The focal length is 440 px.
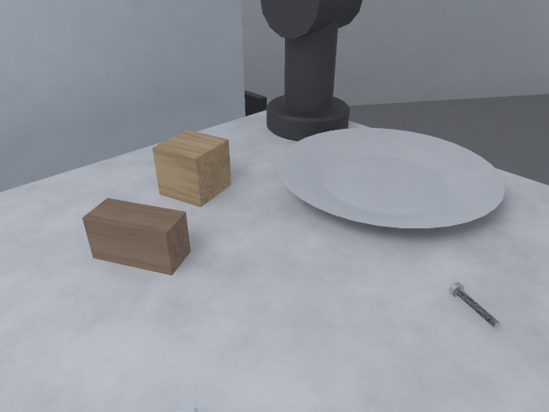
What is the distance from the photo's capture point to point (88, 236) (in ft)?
1.248

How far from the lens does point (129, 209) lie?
382 mm

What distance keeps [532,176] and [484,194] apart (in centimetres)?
212.6

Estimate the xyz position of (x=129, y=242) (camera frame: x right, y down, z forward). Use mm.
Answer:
(-121, 31, 368)

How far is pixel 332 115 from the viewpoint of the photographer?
612mm

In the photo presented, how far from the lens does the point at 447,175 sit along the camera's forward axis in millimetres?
519

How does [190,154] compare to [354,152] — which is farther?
[354,152]

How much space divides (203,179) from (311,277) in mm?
163

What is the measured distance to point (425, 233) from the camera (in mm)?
428

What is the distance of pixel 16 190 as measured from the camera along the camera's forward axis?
498 millimetres

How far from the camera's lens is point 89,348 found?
0.306 metres

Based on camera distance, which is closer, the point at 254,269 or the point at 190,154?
the point at 254,269

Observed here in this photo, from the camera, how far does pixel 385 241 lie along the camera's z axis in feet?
1.364

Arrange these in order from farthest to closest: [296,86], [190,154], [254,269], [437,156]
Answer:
[296,86]
[437,156]
[190,154]
[254,269]

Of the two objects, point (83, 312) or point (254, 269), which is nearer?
point (83, 312)

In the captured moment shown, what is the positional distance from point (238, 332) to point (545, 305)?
0.784ft

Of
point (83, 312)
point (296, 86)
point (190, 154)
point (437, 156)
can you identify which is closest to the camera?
point (83, 312)

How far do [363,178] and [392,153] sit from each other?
0.084 meters

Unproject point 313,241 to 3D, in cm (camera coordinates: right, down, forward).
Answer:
(3.7, 3.4, 41.6)

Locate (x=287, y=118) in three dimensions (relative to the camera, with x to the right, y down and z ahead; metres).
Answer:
(0.018, -0.121, 0.609)

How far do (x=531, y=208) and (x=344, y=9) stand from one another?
1.081 ft

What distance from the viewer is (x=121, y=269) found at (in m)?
0.381

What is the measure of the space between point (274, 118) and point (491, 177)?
0.294m
